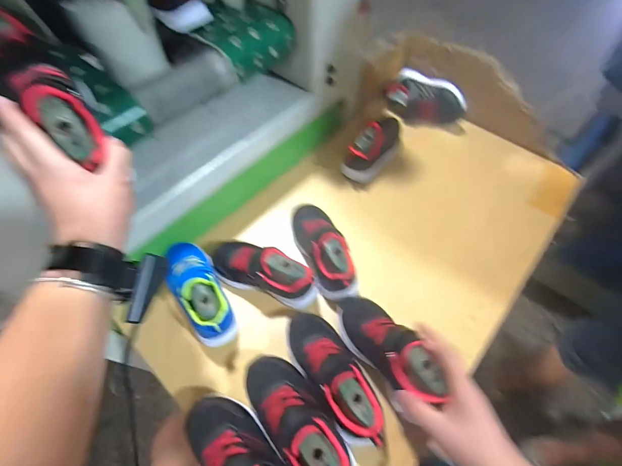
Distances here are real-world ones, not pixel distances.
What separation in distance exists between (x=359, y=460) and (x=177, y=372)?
0.898 ft

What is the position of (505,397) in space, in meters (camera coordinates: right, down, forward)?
(0.726, 0.616, 1.131)

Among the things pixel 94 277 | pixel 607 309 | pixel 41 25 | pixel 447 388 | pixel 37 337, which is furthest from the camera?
pixel 607 309

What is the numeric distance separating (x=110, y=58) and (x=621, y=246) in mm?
1273

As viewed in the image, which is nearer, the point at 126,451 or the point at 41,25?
the point at 41,25

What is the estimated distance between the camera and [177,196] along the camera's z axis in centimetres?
45.8

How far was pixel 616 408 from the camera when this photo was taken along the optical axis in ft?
3.070

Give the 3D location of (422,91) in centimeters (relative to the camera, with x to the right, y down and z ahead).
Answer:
(25.1, -31.7, 67.8)

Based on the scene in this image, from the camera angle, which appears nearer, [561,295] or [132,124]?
[132,124]

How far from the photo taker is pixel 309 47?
505 mm

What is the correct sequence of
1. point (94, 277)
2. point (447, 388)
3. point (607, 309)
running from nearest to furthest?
1. point (94, 277)
2. point (447, 388)
3. point (607, 309)

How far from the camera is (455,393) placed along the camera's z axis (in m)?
0.332

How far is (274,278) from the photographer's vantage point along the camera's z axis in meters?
0.448

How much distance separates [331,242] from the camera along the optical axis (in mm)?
454

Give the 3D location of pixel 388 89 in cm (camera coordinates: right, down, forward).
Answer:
(18.6, -34.5, 72.7)

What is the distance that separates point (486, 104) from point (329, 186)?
0.395 meters

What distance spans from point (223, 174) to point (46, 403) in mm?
358

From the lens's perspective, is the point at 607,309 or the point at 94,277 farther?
the point at 607,309

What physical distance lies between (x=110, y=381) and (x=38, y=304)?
104.0 cm

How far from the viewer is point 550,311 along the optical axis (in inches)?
46.14

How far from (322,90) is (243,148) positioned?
0.636ft

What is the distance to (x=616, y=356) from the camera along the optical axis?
0.651m

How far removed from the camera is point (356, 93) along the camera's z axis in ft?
2.180
